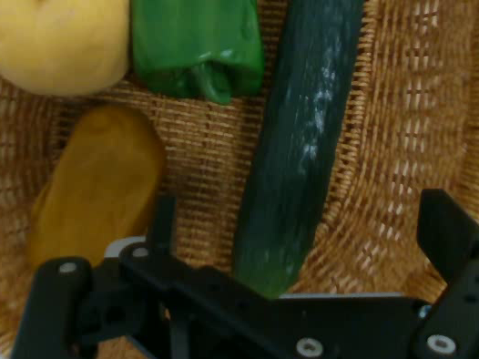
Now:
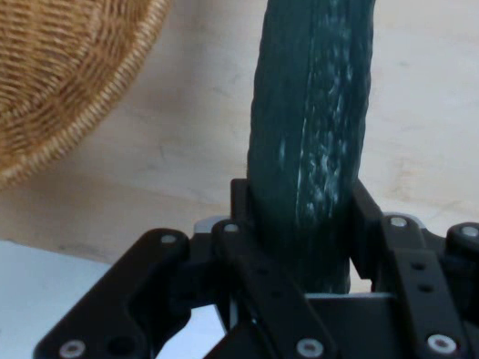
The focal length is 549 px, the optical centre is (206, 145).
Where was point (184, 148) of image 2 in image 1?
hidden
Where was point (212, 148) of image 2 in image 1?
hidden
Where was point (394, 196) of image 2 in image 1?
out of view
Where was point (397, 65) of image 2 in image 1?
out of view
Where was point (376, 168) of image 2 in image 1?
out of view
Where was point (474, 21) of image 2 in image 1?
out of view
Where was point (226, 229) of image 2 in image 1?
on the gripper
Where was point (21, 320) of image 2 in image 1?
out of view
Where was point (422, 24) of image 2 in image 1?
out of view
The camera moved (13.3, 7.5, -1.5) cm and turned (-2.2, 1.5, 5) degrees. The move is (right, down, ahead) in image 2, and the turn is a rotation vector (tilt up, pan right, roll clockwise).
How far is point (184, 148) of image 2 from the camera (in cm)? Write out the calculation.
Match in image 1: hidden, so can't triangulate
Depth by eye ≈ 31.4 cm
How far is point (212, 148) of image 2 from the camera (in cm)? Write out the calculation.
Match in image 1: hidden, so can't triangulate
Depth by eye ≈ 31.4 cm
